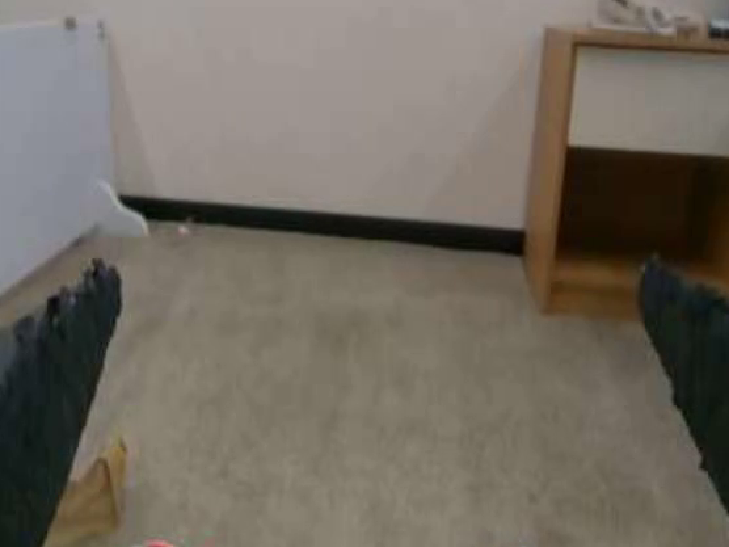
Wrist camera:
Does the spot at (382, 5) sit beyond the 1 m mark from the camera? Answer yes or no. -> yes
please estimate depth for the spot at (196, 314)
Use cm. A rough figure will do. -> 131 cm
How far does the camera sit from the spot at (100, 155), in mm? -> 1678 mm
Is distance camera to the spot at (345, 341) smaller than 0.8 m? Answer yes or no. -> no
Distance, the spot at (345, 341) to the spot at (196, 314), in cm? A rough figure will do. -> 32 cm
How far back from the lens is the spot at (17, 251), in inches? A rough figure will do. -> 53 in
